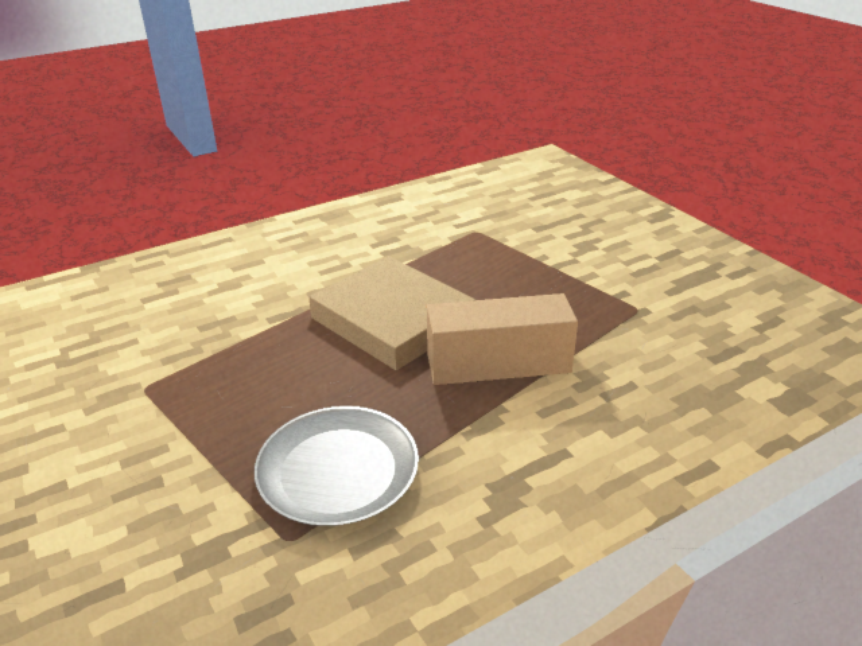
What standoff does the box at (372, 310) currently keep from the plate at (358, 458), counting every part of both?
74 mm

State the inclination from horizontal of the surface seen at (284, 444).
24°

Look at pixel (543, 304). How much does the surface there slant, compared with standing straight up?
90°

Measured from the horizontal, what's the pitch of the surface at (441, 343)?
90°

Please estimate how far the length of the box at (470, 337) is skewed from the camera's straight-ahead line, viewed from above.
84°

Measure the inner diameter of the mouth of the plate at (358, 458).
132 mm

